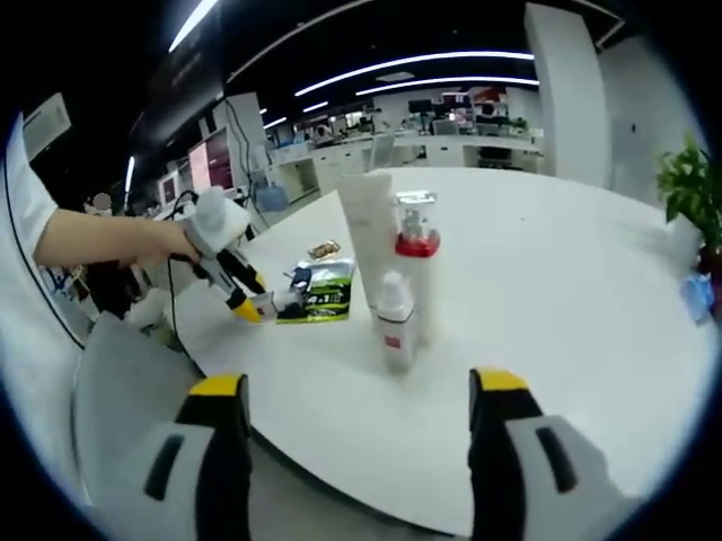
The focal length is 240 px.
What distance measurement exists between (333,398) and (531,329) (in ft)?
0.814

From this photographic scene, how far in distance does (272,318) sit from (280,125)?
5619 mm

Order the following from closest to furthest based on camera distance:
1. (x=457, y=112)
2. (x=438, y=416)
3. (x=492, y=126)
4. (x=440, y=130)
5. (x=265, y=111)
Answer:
(x=438, y=416)
(x=492, y=126)
(x=440, y=130)
(x=457, y=112)
(x=265, y=111)

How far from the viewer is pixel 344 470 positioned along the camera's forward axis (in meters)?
0.152

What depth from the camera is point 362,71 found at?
144.76 inches

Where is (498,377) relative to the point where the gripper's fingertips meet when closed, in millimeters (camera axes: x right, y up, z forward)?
(45, 11, -51)

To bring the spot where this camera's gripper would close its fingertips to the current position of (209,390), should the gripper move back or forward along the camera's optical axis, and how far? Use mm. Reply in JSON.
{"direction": "back", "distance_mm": 48}

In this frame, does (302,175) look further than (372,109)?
No

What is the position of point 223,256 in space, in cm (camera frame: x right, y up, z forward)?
(-20.4, 1.9, 31.8)

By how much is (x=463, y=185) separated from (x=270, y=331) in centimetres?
73.9

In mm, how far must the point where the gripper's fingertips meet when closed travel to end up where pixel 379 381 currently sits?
121

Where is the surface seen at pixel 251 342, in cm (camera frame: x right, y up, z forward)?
(-15.9, -10.8, 31.2)

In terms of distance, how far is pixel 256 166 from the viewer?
3592mm

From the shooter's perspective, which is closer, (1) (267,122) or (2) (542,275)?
(2) (542,275)

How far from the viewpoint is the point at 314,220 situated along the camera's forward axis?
683mm

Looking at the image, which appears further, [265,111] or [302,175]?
[265,111]

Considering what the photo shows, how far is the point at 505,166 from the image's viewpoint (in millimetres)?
2520

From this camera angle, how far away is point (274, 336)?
1.033 ft

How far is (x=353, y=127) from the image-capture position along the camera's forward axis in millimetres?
4717

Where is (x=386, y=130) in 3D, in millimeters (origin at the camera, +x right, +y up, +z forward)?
(630, 3166, 4701)

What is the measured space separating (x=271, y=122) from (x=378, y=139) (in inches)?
159.91

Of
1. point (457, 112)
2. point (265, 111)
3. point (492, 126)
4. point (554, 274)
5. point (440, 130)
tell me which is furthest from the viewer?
point (265, 111)

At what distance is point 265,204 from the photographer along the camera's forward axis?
137.82 inches

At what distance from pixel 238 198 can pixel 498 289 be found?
722 millimetres

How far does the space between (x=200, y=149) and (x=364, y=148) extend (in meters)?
2.070

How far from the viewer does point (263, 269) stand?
0.492 meters

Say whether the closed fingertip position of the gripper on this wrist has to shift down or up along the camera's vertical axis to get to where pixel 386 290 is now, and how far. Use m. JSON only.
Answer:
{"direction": "up", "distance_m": 0.039}
